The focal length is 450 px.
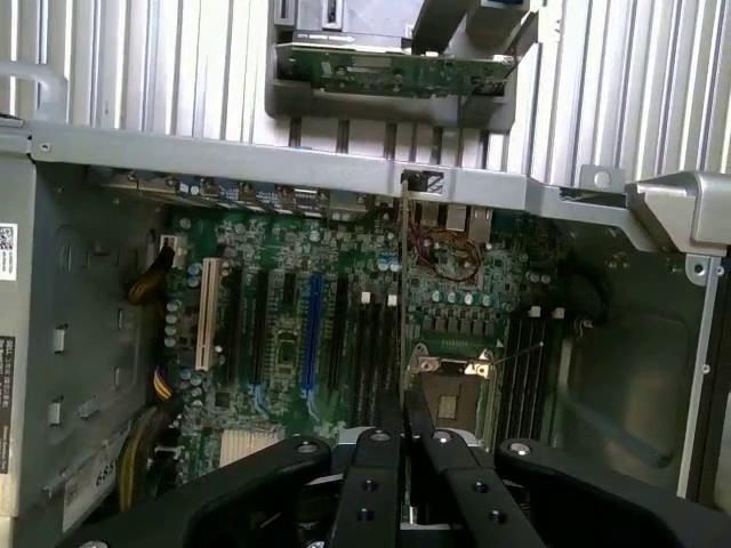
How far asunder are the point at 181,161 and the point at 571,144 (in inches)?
12.72

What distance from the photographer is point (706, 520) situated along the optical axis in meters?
0.076

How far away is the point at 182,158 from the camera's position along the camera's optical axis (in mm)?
198

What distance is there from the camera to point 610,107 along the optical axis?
382 mm

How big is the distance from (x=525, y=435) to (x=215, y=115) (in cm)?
36.6

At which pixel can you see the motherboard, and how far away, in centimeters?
(286, 330), 35.8 centimeters

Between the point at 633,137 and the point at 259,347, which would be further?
the point at 633,137

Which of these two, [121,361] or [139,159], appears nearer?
[139,159]

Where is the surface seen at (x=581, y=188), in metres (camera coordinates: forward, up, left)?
(0.228, 0.046, -0.111)

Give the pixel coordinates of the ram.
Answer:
(404, 297)

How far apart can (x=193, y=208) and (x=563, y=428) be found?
34.7cm

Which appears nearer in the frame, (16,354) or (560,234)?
(16,354)

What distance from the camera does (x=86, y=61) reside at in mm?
346

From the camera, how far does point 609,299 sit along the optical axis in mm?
317

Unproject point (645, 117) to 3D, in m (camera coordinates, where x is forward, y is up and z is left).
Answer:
(0.384, 0.140, -0.243)

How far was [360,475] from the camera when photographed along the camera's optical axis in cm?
8.9

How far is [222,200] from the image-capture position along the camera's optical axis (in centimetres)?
29.2

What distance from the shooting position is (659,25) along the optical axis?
381mm

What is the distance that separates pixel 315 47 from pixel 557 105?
21.6 centimetres
